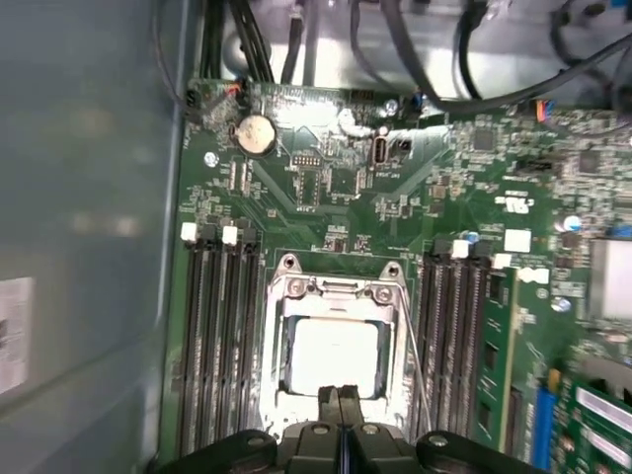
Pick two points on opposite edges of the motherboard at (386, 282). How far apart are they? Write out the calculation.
Physical size ≈ 23.9 cm
Edges: (173, 270), (623, 297)
Apparent size = √((623 − 173)² + (297 − 270)²) = 451 px
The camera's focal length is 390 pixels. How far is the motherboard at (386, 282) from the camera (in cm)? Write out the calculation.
Depth = focal length × physical size ÷ apparent size = 390 × 23.9 ÷ 451 = 20.7 cm
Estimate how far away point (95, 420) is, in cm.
15.2
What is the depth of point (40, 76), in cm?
10.9
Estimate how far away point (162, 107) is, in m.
0.191
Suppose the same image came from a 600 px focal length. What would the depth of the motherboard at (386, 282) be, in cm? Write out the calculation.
Depth = focal length × physical size ÷ apparent size = 600 × 23.9 ÷ 451 = 31.8 cm
